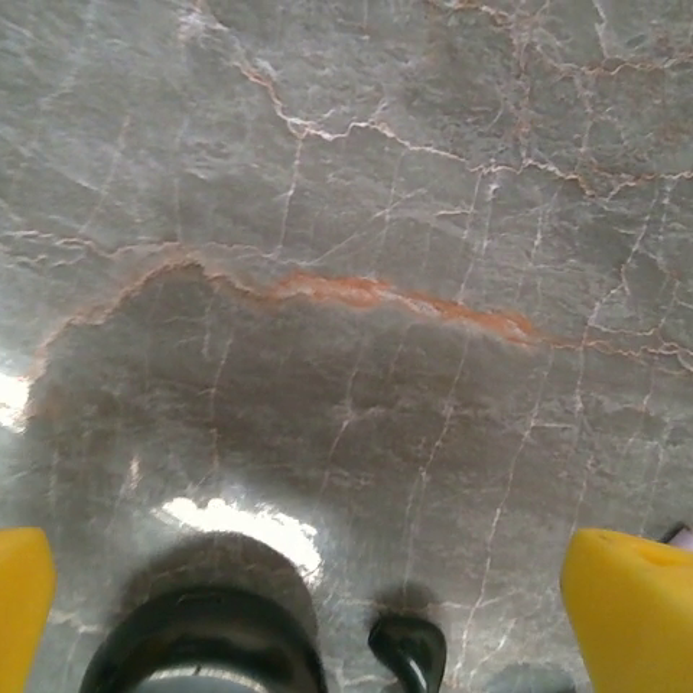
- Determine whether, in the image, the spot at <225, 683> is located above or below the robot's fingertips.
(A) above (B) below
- (B)
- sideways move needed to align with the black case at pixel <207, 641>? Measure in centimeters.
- Left by 1.9 centimeters
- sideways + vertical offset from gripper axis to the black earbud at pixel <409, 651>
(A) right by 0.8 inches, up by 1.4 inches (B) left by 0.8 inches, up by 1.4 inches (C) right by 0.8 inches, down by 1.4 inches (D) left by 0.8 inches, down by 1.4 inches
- (C)
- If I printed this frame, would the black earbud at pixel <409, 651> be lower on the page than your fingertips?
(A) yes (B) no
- (A)
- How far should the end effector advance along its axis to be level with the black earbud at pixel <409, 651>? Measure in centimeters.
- 0.8 centimeters
